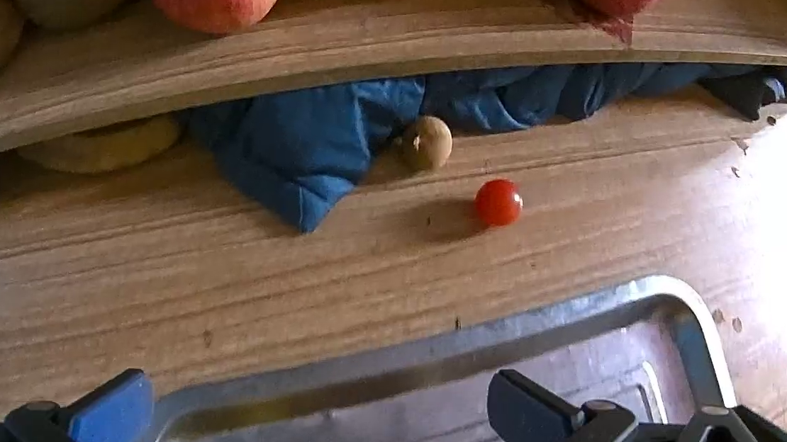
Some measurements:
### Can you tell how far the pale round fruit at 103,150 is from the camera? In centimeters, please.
Maybe 25.8 cm.

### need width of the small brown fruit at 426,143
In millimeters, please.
Roughly 30 mm.

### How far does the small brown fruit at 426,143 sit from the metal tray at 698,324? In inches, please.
That's roughly 7.2 in.

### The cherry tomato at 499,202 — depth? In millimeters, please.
253 mm or so.

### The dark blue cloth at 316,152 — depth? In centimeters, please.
25.0 cm.

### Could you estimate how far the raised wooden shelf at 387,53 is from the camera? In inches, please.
Its depth is about 9.0 in.

